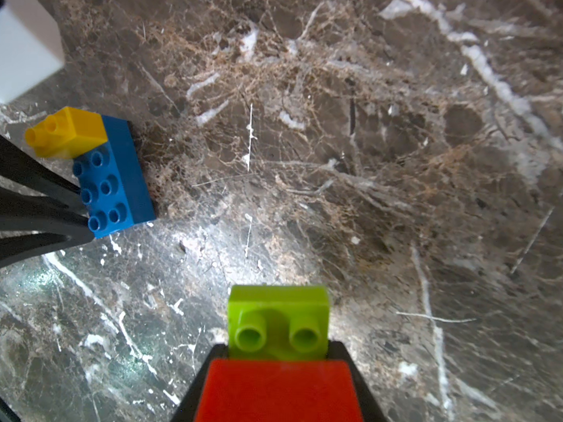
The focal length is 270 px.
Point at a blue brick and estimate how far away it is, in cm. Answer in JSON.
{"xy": [116, 178], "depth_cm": 15.9}
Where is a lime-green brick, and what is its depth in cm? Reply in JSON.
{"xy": [278, 306], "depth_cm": 8.2}
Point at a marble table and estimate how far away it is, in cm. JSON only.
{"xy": [393, 174], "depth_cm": 13.5}
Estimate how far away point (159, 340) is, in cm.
18.6
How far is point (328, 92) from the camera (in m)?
0.140
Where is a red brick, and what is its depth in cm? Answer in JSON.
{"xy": [278, 401], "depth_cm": 6.1}
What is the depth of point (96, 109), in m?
0.182
